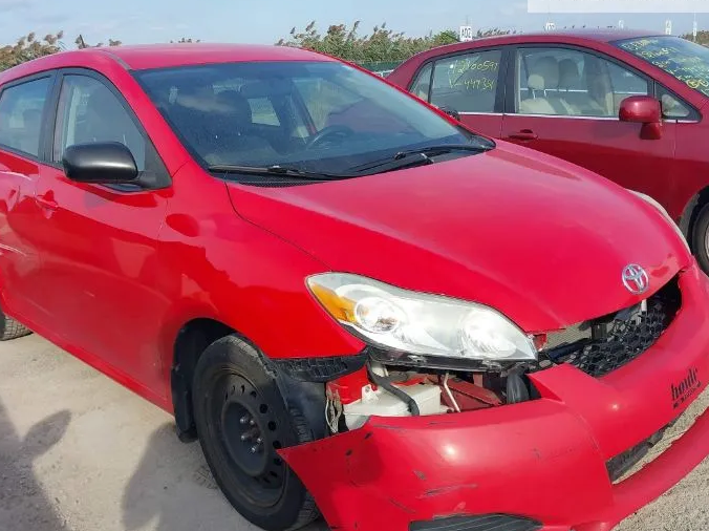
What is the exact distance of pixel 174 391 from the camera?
3008mm

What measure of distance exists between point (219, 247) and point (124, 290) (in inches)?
27.8

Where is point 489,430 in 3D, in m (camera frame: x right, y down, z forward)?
(0.36, 0.44, 2.08)

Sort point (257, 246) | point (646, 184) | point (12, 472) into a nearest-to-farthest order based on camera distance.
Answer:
point (257, 246)
point (12, 472)
point (646, 184)

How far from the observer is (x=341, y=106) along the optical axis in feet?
11.9

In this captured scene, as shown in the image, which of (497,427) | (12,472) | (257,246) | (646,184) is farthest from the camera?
(646,184)

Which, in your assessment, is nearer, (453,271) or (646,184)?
(453,271)

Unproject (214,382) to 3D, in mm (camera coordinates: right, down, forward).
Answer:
(-501, 418, 2772)

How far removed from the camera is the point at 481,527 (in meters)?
2.14

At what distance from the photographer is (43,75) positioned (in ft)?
13.2

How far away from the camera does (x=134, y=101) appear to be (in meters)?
3.18

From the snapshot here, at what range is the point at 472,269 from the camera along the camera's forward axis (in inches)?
92.6

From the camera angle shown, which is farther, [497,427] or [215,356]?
[215,356]

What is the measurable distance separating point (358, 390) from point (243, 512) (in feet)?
2.71

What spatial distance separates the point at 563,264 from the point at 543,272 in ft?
0.30

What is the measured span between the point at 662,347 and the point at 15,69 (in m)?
3.79

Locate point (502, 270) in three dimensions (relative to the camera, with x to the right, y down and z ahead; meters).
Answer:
(0.45, 0.01, 2.37)

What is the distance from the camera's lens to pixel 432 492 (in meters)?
2.03

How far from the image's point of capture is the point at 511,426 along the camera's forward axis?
6.85 feet

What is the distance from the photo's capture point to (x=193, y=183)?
2.85 m

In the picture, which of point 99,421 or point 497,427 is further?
point 99,421

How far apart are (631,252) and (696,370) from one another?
1.42ft

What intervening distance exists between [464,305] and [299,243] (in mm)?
562
